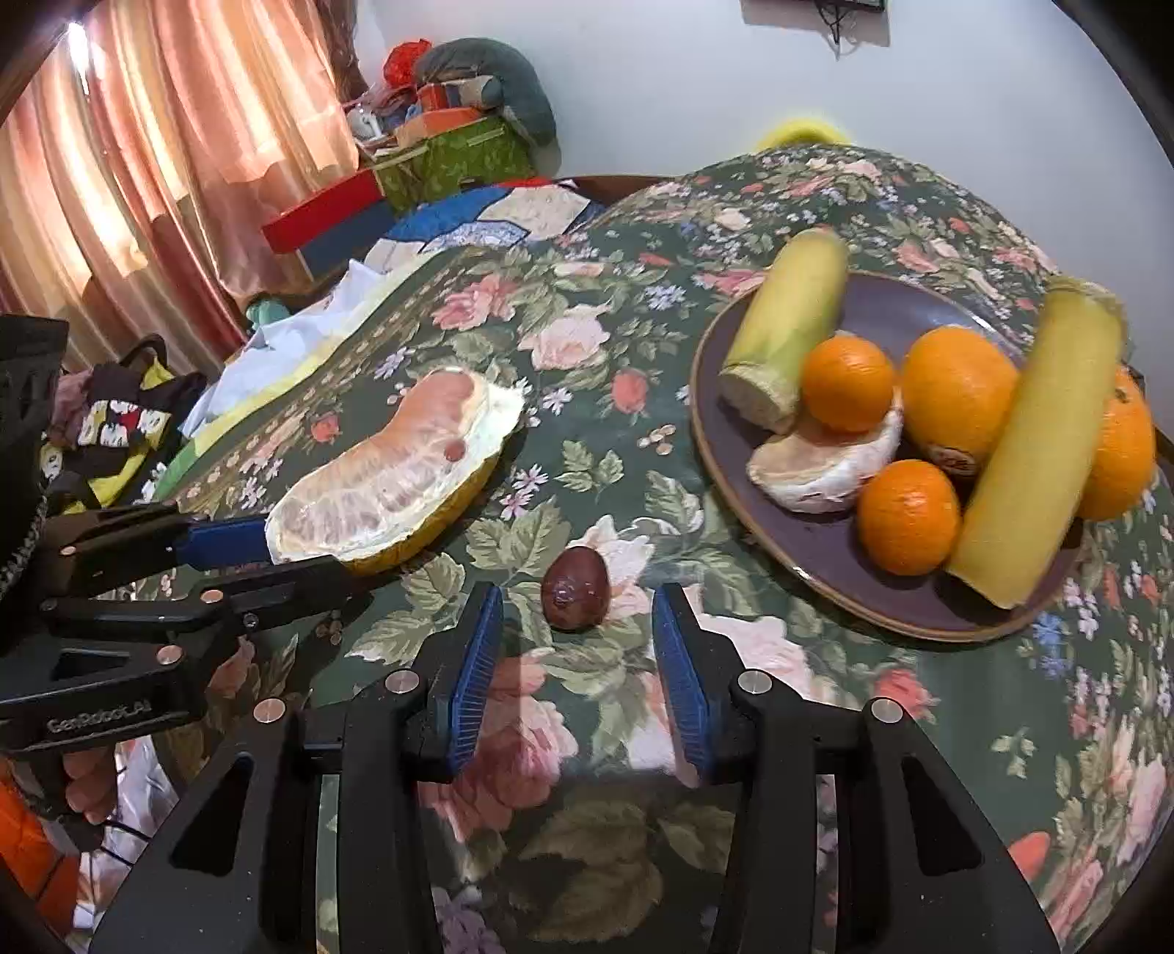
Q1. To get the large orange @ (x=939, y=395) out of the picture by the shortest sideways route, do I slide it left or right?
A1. Right

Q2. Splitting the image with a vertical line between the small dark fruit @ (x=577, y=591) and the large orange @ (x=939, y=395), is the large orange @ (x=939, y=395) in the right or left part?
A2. Right

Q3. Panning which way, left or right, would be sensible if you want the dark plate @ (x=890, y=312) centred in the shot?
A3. Right

